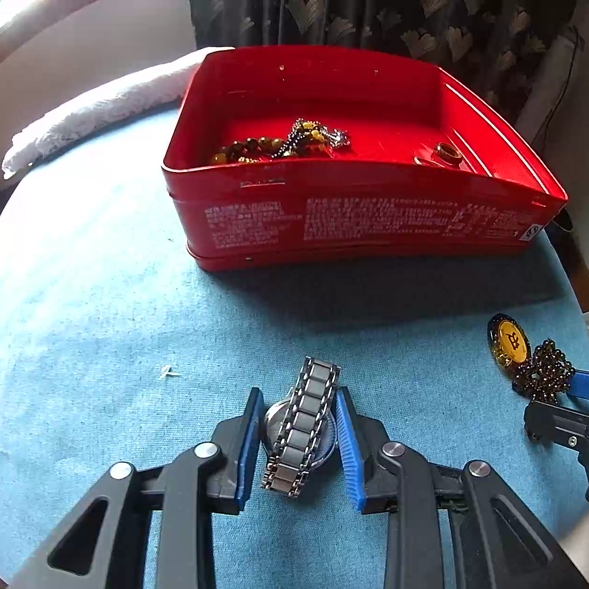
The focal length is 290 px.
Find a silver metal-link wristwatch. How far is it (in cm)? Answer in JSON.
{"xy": [287, 470], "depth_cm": 10.1}
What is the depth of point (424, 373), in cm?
13.5
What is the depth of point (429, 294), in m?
0.154
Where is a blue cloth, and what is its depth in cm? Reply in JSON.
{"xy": [87, 294], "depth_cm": 14.3}
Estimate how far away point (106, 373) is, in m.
0.126
